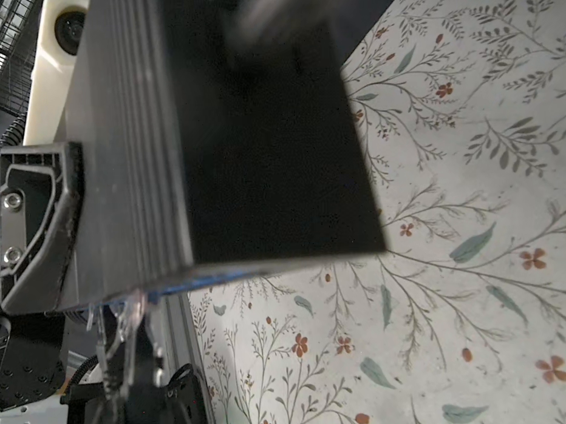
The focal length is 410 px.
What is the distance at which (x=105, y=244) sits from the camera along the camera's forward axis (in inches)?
3.18

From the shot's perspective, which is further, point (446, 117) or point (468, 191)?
point (446, 117)

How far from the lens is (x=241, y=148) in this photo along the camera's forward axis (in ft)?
0.166

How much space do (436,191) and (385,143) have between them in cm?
7.9

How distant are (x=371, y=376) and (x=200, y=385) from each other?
0.214 meters

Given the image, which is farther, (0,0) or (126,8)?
(0,0)

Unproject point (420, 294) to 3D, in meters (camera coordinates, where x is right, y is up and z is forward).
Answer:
(0.093, -0.056, 0.360)

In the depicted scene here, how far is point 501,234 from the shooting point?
341 mm

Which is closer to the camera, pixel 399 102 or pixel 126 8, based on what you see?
pixel 126 8

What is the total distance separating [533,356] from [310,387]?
0.157 metres

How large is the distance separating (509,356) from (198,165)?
11.97 inches

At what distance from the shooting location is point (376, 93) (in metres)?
0.490

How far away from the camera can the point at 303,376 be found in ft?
1.296

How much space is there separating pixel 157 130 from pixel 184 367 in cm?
50.6

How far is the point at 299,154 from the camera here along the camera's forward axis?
0.055 m

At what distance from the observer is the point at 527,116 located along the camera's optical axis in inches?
14.42

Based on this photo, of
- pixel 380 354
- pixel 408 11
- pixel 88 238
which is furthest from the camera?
pixel 408 11

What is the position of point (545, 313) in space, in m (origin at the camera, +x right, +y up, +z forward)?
(0.141, -0.054, 0.306)

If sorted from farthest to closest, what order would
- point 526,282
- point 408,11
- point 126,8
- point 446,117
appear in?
point 408,11
point 446,117
point 526,282
point 126,8

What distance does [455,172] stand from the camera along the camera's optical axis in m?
0.385

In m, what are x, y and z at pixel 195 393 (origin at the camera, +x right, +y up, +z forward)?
(-0.101, -0.194, 0.468)

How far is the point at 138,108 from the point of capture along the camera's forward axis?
0.056 metres

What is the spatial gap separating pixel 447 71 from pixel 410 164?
0.290 ft
